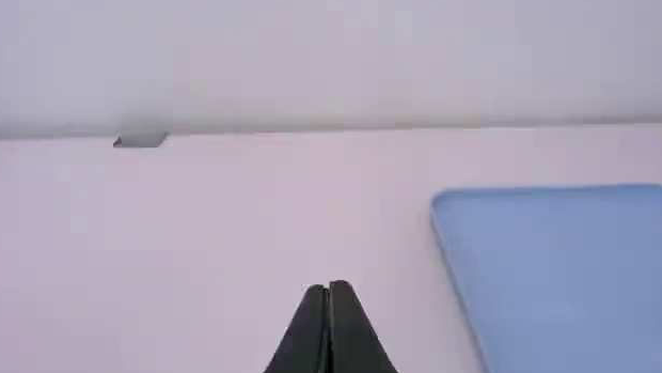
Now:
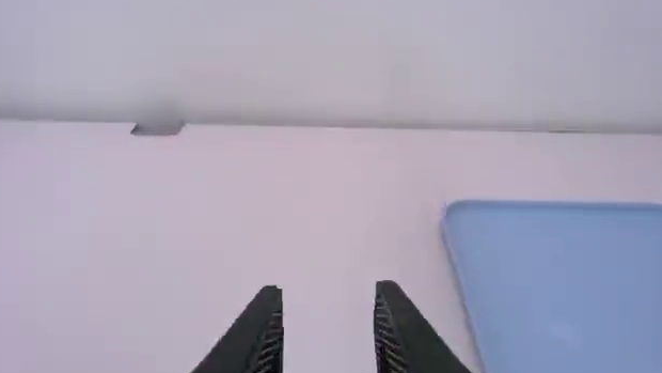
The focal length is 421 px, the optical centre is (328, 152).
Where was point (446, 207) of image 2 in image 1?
[433, 197]
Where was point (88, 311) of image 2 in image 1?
[65, 317]
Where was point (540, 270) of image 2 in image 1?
[533, 253]
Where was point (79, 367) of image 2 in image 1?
[53, 372]
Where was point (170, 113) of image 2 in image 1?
[154, 126]
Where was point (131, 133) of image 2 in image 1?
[114, 146]
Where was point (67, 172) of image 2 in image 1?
[48, 185]
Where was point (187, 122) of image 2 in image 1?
[171, 133]
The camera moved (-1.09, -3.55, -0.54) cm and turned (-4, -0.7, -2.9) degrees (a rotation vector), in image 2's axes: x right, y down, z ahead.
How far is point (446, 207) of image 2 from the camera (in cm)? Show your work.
Same point in image 1: (433, 197)
Lens distortion: small
With the camera's turn undone = (433, 197) rotated by (4, 0.7, 2.9) degrees = (436, 173)
Parallax in y = 173 - 207 = -34 px
Pixels from centre = 173 - 152 = 21 px
Depth = (focal length * move down - pixels from centre * move ahead) / parallax = (421 * (-3.55) - 21 * (-0.54)) / (-34) = (-1494.55 - (-11.34)) / (-34) = -1483.21 / (-34) = 43.6 cm
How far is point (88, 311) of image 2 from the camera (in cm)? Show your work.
Same point in image 1: (65, 317)
Lens distortion: small
With the camera's turn undone = (65, 317) rotated by (4, 0.7, 2.9) degrees = (71, 270)
Parallax in y = 270 - 311 = -41 px
Pixels from centre = 270 - 152 = 118 px
Depth = (focal length * move down - pixels from centre * move ahead) / parallax = (421 * (-3.55) - 118 * (-0.54)) / (-41) = (-1494.55 - (-63.72)) / (-41) = -1430.83 / (-41) = 34.9 cm
